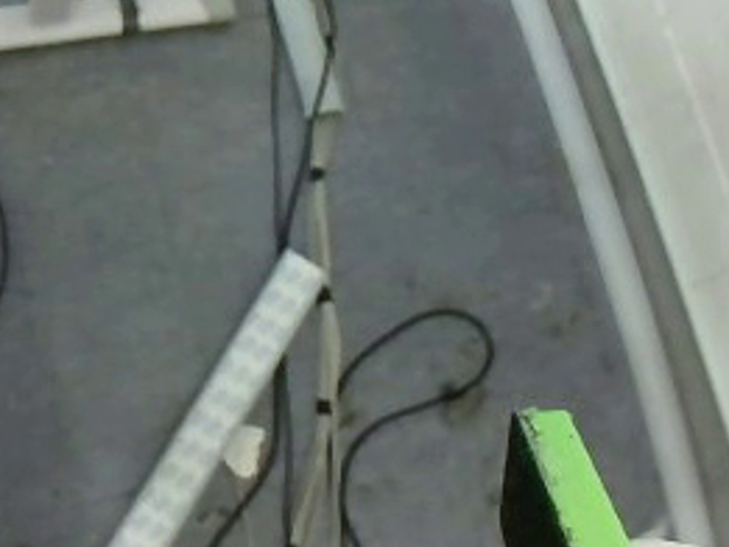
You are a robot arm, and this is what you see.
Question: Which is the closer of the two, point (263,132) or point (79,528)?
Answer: Point (79,528).

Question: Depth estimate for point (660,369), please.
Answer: 1.4 metres.

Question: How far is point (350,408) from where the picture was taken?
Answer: 1.3 metres.

